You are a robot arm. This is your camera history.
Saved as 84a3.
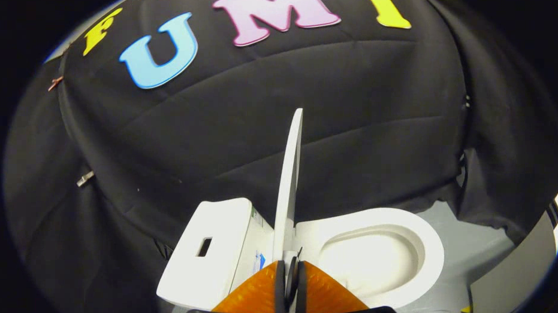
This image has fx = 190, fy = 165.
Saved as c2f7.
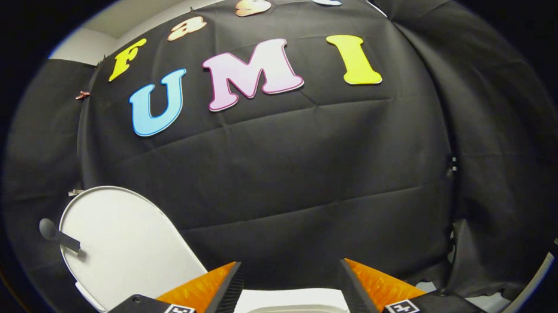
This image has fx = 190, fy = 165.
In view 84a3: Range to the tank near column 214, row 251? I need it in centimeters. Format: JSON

{"answer_cm": 40.1}

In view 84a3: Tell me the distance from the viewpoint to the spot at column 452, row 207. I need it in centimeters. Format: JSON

{"answer_cm": 82.1}

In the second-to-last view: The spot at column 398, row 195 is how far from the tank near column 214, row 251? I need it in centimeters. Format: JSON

{"answer_cm": 97.5}

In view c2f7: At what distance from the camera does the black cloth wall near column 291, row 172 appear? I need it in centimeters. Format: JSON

{"answer_cm": 64.0}

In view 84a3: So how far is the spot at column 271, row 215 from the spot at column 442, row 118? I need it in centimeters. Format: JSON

{"answer_cm": 104.5}

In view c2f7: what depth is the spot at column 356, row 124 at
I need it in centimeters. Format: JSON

{"answer_cm": 61.6}

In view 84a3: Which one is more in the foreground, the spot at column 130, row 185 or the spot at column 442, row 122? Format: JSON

{"answer": "spot at column 442, row 122"}

